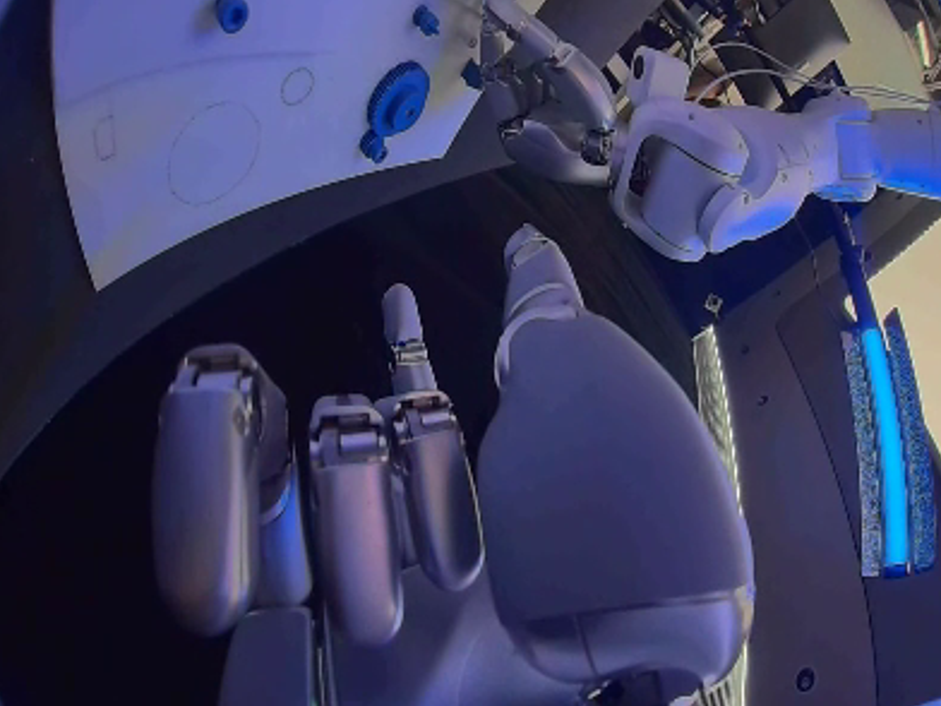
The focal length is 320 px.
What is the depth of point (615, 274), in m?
1.83
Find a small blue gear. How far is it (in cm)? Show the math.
Position in the image: (399, 99)
Endpoints: (380, 135), (417, 62)
Apparent size = sqrt((417 - 380)**2 + (135 - 62)**2) = 82 px
Real size ~ 5.9 cm
Distance from the camera = focal length * real size / apparent size = 320 * 5.9 / 82 = 23.0 cm
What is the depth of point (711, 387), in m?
1.94
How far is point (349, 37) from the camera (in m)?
0.15
